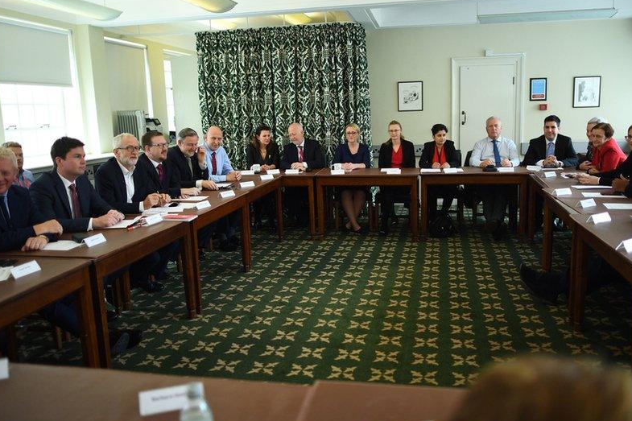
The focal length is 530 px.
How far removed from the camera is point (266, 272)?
478 centimetres

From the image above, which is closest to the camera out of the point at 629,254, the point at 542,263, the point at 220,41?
the point at 629,254

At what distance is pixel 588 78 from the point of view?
26.8 ft

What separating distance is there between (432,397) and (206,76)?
7.43 metres

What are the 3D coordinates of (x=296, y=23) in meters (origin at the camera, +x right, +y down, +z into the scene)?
(-0.30, -2.98, 8.36)

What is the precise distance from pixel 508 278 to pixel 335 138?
405 centimetres

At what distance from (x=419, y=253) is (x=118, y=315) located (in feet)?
9.27

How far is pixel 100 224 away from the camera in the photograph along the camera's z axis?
132 inches

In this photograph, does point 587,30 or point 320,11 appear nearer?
point 320,11

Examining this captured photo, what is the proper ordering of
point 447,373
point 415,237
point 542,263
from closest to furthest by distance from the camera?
point 447,373, point 542,263, point 415,237

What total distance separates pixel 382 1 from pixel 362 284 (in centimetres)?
340

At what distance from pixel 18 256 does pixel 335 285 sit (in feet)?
7.72

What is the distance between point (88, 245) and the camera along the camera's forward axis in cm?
291

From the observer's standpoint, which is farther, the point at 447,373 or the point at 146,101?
the point at 146,101

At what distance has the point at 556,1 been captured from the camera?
7742mm

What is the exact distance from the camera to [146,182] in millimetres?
4560

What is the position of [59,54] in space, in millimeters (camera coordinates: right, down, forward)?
(-3212, -1963, 6690)

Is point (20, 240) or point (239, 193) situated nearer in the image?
point (20, 240)

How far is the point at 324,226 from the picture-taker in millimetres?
6112

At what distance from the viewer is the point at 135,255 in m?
3.05

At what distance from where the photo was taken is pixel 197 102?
10.2 m

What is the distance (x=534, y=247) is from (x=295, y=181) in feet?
8.75

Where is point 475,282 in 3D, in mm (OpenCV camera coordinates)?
(1311, 589, 4282)
